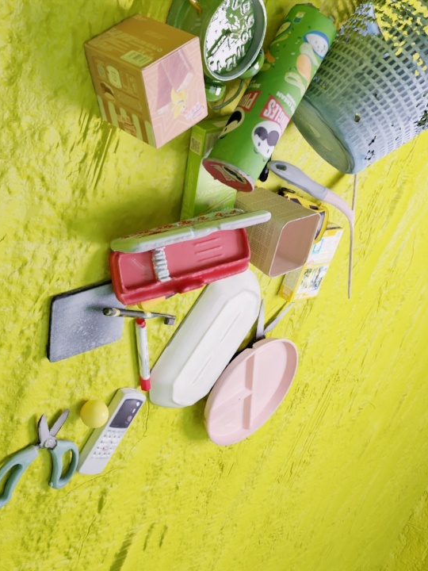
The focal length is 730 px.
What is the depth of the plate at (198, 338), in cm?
117.0
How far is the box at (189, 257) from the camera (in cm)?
92.3
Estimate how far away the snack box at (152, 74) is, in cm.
75.8
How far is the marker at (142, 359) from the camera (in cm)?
107.1
